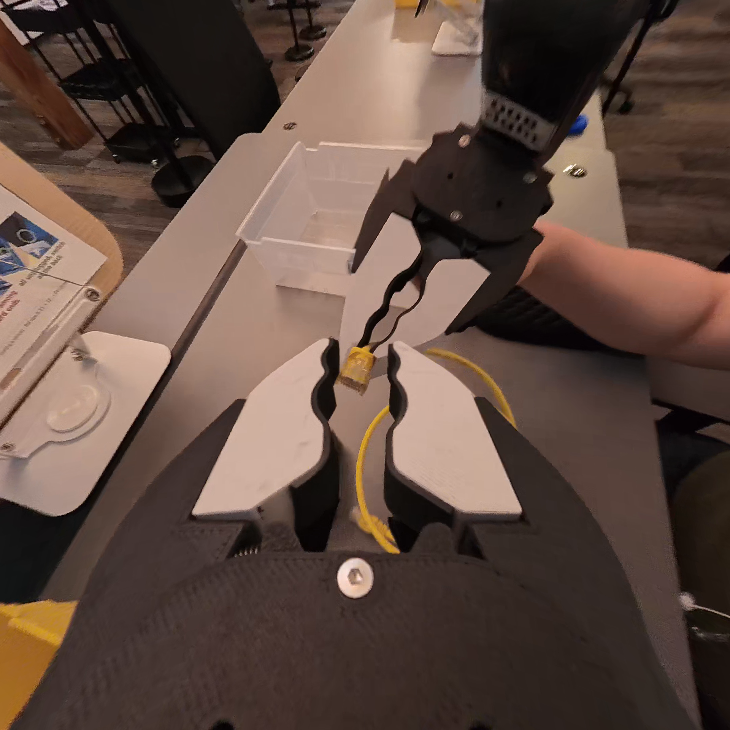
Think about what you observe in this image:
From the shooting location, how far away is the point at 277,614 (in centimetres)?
4.6

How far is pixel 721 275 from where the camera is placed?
0.944 ft

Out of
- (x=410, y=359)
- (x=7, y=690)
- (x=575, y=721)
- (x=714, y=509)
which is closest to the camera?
(x=575, y=721)

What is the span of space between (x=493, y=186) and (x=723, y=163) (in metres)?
2.347

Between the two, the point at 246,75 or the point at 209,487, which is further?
the point at 246,75

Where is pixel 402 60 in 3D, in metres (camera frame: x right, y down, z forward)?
(0.106, -0.858, 0.862)

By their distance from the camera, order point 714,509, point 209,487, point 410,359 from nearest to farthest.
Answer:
point 209,487 < point 410,359 < point 714,509

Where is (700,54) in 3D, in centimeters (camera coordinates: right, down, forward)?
(218.8, -202.9, 200.0)

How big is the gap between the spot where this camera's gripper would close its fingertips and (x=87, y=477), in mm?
408

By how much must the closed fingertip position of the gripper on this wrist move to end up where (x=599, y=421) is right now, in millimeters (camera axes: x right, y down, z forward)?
(259, 71, 193)

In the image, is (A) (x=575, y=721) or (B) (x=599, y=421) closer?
(A) (x=575, y=721)

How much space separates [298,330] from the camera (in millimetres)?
430

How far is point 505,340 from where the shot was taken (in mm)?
395

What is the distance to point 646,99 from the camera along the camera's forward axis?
1.827 m

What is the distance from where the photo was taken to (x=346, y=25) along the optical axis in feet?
3.343

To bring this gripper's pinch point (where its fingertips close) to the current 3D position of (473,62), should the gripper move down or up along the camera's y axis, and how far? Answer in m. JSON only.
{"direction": "up", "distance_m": 0.797}

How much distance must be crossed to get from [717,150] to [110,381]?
2668mm

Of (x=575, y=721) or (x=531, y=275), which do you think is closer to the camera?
(x=575, y=721)

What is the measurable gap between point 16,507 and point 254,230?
16.85 inches

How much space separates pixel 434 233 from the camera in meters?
0.182

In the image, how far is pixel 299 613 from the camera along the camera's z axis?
0.151 ft

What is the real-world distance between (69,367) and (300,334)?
32.4 cm

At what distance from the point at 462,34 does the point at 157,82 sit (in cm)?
203.9

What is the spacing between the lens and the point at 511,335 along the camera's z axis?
38.6 centimetres

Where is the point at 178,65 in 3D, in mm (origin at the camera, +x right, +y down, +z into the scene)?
(-418, -674, 688)

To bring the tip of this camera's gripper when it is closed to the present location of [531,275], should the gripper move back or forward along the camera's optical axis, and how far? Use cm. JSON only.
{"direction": "forward", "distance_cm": 12.9}

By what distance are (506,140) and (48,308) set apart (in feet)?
1.267
